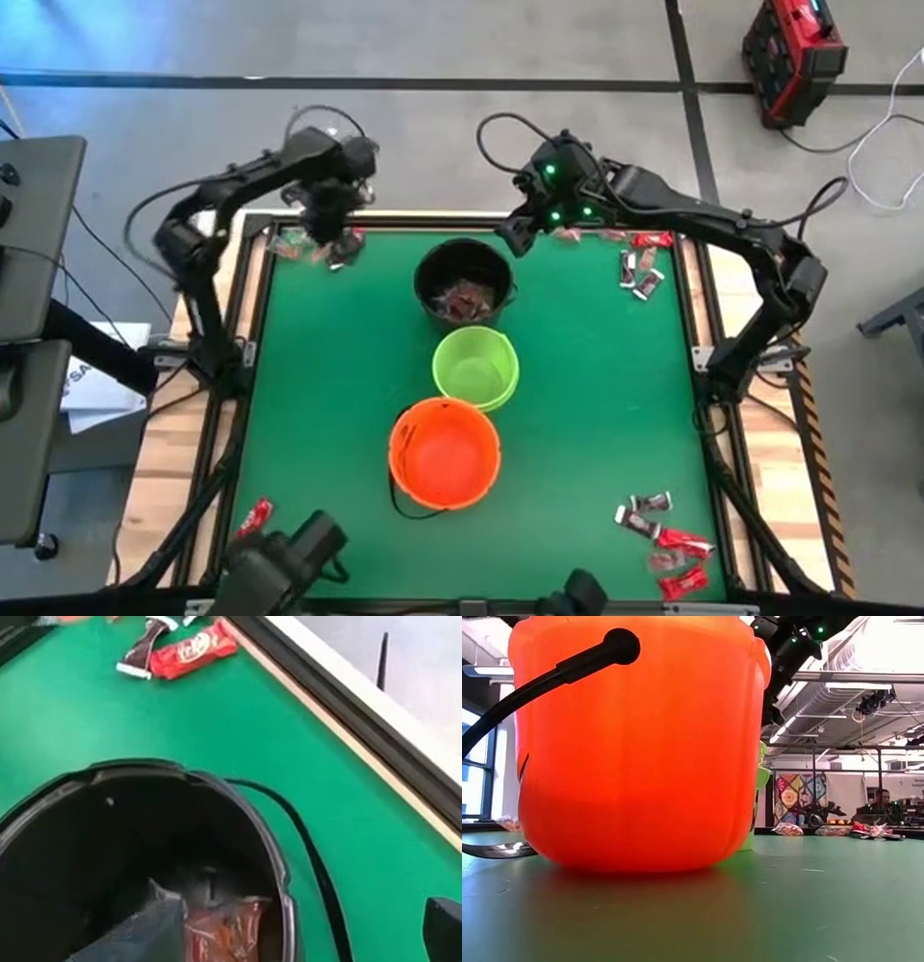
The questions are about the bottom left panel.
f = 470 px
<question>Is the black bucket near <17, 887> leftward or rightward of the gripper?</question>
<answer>My answer: left.</answer>
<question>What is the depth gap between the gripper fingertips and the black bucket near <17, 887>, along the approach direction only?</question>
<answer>13.6 cm or so.</answer>
